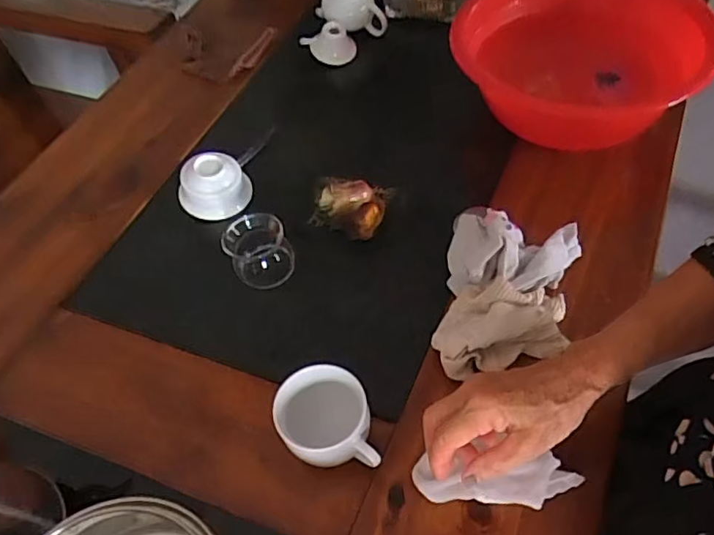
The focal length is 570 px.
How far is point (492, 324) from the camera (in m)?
0.527
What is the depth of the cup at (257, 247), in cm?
60.8
